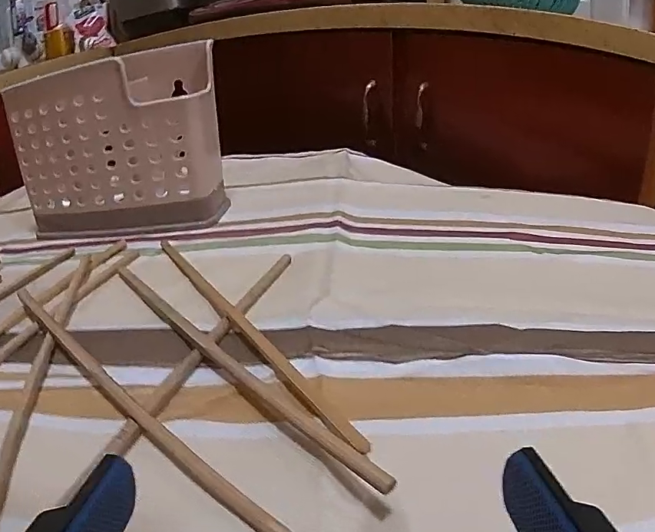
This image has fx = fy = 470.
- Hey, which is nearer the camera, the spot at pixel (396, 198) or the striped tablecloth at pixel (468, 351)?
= striped tablecloth at pixel (468, 351)
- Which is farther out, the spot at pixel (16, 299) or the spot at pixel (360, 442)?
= spot at pixel (16, 299)
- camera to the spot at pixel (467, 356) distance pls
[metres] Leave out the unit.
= 0.212
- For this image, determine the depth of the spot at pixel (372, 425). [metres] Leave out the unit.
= 0.178
